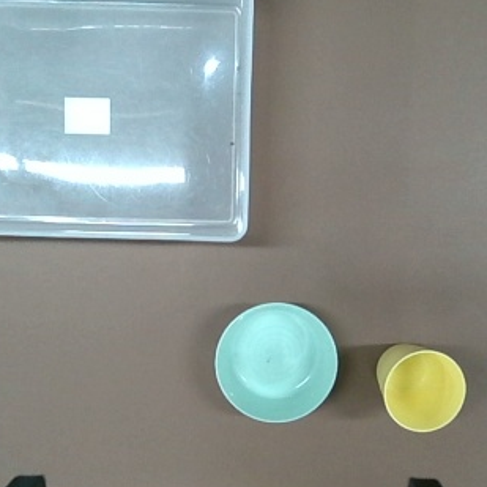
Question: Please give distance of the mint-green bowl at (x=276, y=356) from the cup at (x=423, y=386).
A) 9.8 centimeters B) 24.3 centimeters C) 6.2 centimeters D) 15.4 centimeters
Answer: D

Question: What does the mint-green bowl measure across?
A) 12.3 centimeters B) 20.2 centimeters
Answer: A

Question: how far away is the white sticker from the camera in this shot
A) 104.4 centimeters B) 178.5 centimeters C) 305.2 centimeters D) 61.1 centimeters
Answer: D

